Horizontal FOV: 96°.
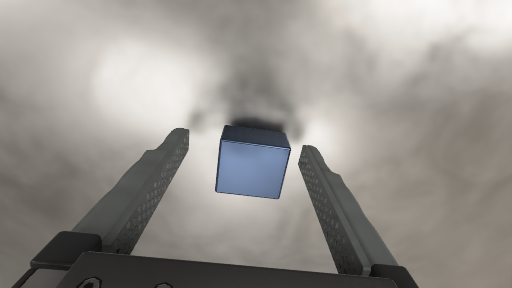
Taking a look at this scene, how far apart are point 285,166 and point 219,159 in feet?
0.154

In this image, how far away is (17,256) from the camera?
0.776 ft

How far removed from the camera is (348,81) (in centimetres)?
17.1

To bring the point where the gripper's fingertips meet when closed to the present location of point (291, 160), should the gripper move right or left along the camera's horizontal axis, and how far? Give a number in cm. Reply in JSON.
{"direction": "right", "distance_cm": 3.8}

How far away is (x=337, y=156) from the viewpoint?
196mm

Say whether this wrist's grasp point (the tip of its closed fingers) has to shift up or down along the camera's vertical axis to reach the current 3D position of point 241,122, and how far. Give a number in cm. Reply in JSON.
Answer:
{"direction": "up", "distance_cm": 1.9}

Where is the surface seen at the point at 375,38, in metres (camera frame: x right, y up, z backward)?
(0.082, 0.073, -0.159)

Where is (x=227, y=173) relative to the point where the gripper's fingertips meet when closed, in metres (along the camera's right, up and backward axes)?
(-0.013, -0.019, 0.002)

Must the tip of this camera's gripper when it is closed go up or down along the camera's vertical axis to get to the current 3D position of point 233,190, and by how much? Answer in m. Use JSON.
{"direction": "down", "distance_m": 0.032}

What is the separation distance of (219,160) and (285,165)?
4.7 centimetres

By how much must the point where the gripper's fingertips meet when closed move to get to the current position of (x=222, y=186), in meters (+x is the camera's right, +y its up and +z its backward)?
(-0.017, -0.029, -0.003)

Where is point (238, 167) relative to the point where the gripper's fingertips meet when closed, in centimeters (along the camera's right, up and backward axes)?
(-0.5, -1.4, 0.4)

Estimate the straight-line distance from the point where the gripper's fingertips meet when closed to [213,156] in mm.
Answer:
39

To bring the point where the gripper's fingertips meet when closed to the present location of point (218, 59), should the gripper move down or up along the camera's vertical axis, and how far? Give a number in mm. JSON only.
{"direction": "up", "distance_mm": 62}

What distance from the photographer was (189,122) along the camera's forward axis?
0.181 meters

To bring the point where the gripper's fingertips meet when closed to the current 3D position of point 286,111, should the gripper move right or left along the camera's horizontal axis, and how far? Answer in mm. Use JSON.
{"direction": "right", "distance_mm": 31}

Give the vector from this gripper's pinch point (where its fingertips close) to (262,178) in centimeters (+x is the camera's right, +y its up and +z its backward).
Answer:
(1.2, -2.3, 0.0)

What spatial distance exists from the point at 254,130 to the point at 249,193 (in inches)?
1.90

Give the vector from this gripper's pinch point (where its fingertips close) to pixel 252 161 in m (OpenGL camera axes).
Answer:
(0.005, -0.010, 0.006)

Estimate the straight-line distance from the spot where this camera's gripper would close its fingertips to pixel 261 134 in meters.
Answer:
0.016
